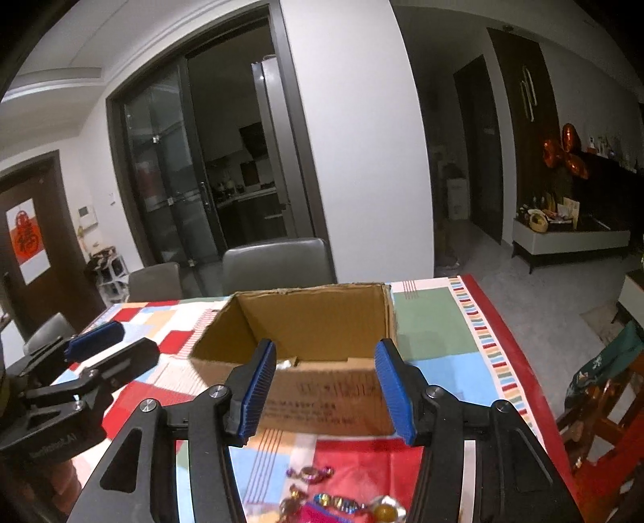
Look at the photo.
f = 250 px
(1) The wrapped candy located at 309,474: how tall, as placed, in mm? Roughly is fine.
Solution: 17
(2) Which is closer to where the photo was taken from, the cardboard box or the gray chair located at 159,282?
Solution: cardboard box
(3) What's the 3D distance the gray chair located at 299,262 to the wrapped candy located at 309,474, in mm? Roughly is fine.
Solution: 555
